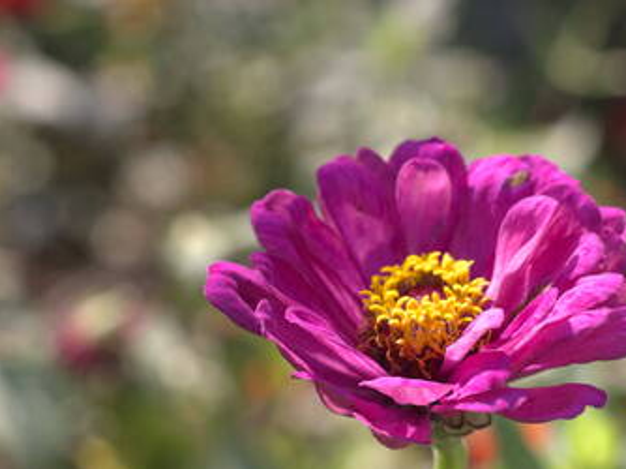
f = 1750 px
the pink zinnia flower at <441, 289> camera range = 11.5 inches.
the magenta petal at <529, 402> distance from viewpoint = 10.3 inches.
closest to lens, the spot at pixel <497, 177> or the spot at pixel <218, 464> = The spot at pixel <497, 177>.
distance the pink zinnia flower at <441, 289> to the magenta petal at <529, 402> = 1.4 inches.
camera-to-spot at pixel <370, 259> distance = 11.6 inches.
